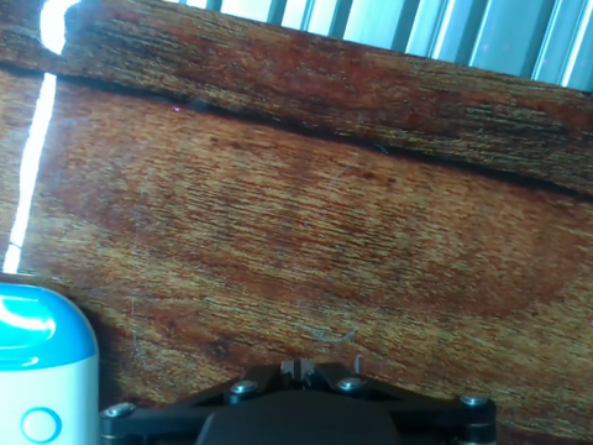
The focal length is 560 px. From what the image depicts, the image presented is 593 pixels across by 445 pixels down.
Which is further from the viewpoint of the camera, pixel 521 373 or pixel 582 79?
pixel 521 373

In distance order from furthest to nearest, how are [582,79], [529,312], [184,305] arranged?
[184,305], [529,312], [582,79]

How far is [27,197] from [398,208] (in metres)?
0.250

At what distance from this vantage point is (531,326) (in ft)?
1.173

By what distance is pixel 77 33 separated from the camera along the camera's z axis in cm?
36.6

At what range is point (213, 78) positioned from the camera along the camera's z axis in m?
0.360

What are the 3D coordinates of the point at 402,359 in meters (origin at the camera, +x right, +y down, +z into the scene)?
(0.070, 0.091, 0.371)

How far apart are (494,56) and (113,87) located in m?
0.243

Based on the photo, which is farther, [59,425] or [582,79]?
[59,425]

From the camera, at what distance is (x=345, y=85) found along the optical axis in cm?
35.1

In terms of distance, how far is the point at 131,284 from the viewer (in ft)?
1.267

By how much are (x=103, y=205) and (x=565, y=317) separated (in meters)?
0.311

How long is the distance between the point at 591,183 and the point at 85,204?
1.071 ft

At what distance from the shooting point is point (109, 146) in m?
0.374

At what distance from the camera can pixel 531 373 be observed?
0.362 metres

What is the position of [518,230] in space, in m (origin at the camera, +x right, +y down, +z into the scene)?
(0.140, 0.005, 0.351)

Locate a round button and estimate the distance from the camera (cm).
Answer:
(38, 424), 37.2 cm

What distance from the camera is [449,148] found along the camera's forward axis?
34.9 cm
